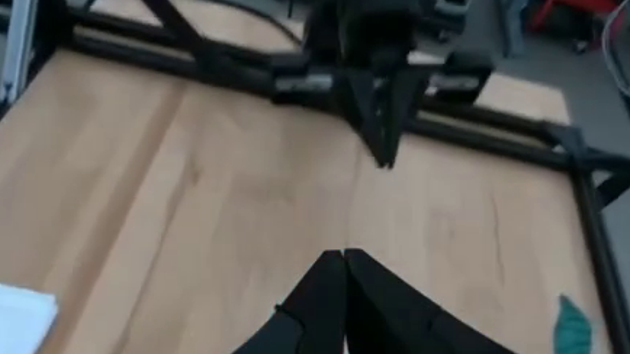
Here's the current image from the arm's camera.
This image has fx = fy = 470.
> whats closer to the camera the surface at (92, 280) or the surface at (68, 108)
surface at (92, 280)
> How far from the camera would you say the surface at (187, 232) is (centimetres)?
48.1
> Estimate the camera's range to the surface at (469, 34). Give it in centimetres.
219.1
